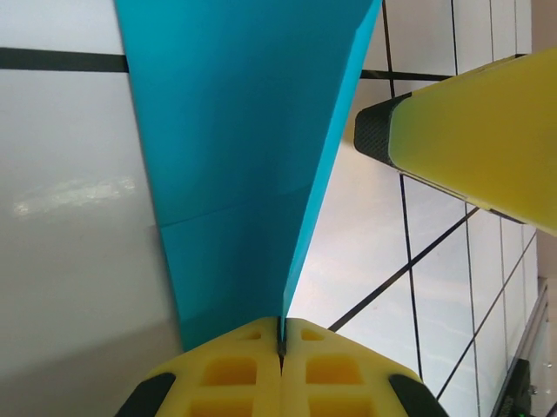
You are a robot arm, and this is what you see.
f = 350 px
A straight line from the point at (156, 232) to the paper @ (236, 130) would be 3.3 cm long.
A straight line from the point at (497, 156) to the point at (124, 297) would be 8.5 cm long.
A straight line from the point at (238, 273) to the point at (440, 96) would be 6.5 cm long.
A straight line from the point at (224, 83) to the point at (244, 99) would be 0.6 cm long.
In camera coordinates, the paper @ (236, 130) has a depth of 9.0 cm.
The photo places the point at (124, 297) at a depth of 8.0 cm.
